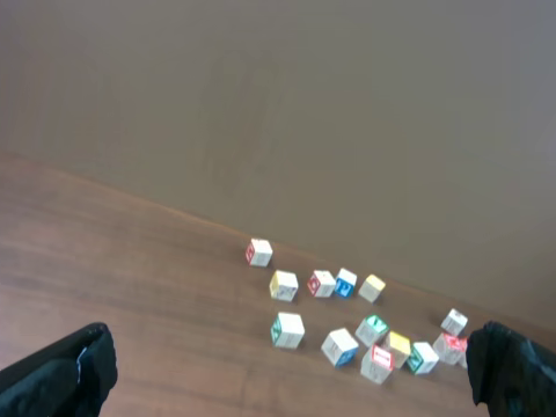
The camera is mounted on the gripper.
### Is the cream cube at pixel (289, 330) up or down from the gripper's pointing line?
It's down.

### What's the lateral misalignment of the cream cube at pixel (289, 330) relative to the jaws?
About 1.1 cm to the left.

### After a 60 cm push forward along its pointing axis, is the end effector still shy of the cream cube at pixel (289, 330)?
no

